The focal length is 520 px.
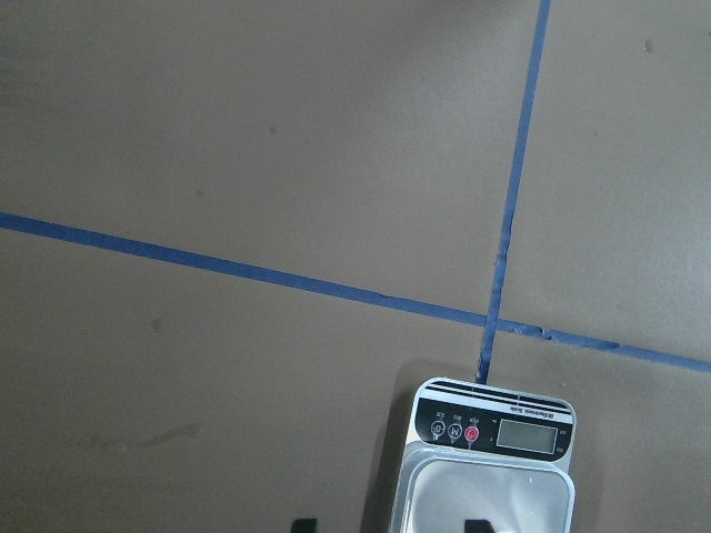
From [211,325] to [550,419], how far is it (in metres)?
0.28

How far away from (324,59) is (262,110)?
0.07m

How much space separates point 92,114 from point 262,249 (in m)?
0.15

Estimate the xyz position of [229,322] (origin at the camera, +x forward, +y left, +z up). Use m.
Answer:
(0.376, 0.092, -0.039)

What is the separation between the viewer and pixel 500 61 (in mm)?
442

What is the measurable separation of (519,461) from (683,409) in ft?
0.65

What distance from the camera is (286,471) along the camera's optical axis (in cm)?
38.5

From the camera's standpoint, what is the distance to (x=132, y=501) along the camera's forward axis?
35.5cm

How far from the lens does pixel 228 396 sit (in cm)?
37.4

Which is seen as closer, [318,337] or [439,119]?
[318,337]

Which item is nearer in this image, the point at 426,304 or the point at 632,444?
the point at 426,304

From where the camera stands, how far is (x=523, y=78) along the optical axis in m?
0.45

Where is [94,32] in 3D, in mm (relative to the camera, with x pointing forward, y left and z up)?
(355, 180, 163)

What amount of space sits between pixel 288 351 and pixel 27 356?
173mm

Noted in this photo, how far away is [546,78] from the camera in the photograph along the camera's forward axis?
0.46 meters

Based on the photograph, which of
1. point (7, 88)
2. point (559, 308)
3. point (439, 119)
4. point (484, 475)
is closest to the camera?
point (7, 88)

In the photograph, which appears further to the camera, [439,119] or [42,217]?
[439,119]

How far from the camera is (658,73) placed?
0.49 metres

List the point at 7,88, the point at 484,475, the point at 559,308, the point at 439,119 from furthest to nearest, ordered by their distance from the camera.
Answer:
the point at 559,308, the point at 439,119, the point at 484,475, the point at 7,88

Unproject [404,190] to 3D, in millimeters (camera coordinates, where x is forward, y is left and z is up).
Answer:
(416, -39, 64)

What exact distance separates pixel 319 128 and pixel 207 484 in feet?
0.90

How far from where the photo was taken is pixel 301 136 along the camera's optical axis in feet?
1.29

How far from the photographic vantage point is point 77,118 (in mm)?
350
